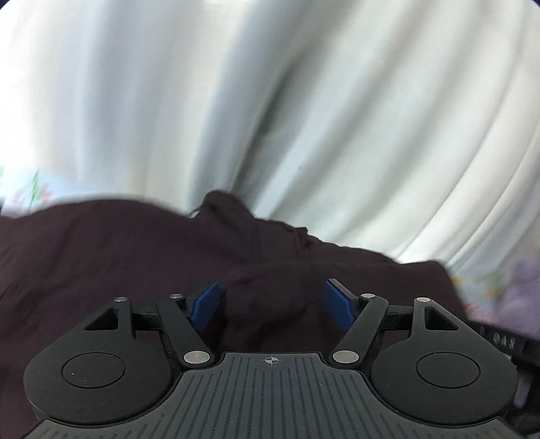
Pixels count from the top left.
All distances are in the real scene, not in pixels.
the point at (229, 54) → the point at (345, 97) length: 14.6 centimeters
the point at (455, 68) vs the point at (100, 172) farther: the point at (100, 172)
depth at the point at (345, 97): 27.0 centimeters
the point at (136, 115) observed depth: 26.8 centimeters
depth at the point at (340, 96): 27.0 centimeters
range to the point at (407, 230): 40.6 centimeters
measured depth of the point at (229, 54): 23.5 centimeters
